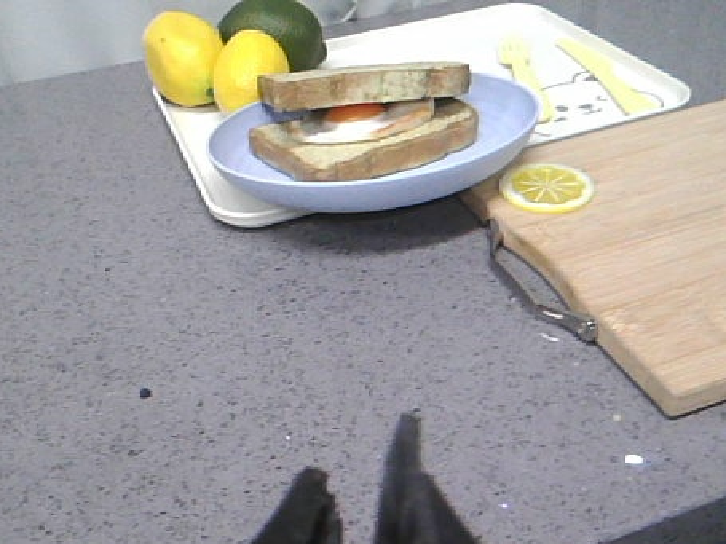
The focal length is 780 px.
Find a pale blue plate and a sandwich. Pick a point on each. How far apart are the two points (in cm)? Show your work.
Pale blue plate: at (506, 107), depth ≈ 55.3 cm
Sandwich: at (390, 118), depth ≈ 52.0 cm
Offset in the image plane ≈ 8.5 cm
Depth offset = 55.3 − 52.0 = 3.3 cm
Straight-line distance = √(offset in the image plane² + depth offset²) = √(8.5² + 3.3²) = 9.1 cm
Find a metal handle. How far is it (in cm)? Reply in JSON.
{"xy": [581, 326], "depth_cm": 41.0}
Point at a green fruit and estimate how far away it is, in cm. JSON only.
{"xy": [297, 35], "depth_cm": 65.0}
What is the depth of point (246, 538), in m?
0.331
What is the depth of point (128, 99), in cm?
69.4
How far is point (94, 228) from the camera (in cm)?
53.2
